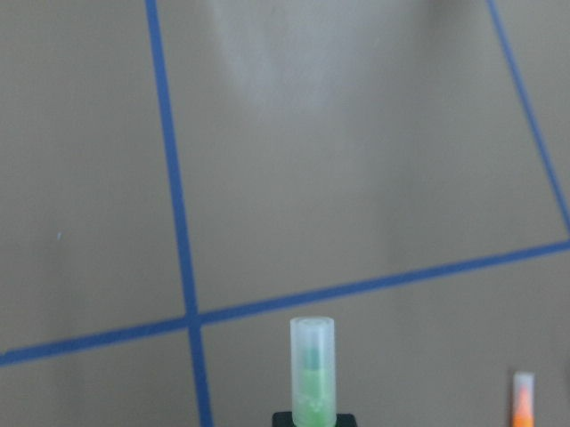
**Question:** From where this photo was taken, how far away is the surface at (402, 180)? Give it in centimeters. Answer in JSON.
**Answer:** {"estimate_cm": 37.7}

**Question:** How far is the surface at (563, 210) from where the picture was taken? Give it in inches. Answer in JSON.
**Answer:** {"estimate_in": 16.1}

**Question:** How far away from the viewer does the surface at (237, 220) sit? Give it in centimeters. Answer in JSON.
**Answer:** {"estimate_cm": 33.6}

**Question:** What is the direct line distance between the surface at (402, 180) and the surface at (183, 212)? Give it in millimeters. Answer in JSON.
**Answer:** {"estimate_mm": 196}

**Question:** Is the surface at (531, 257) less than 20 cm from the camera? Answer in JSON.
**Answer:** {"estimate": false}

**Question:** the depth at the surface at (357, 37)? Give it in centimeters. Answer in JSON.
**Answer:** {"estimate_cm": 39.9}

